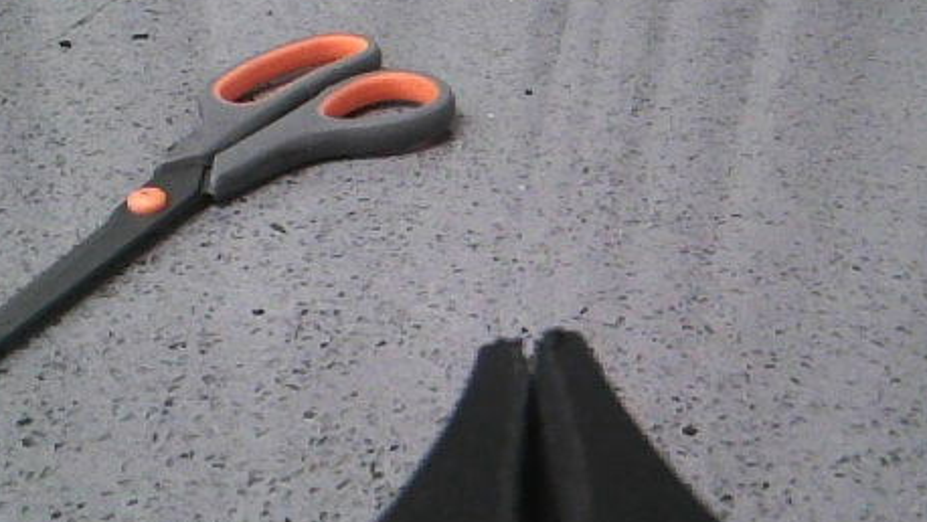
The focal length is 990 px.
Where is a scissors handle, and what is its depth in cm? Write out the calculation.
Pixel: (332, 124)
Edges: (215, 157), (451, 94)
Size in pixels = √((451 - 215)² + (157 - 94)²) = 244 px
Real size ≈ 8.0 cm
Distance = focal length · real size / size in pixels = 990 · 8.0 / 244 = 32.5 cm
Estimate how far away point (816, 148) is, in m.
0.347
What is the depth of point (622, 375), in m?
0.235
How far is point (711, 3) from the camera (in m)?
0.484
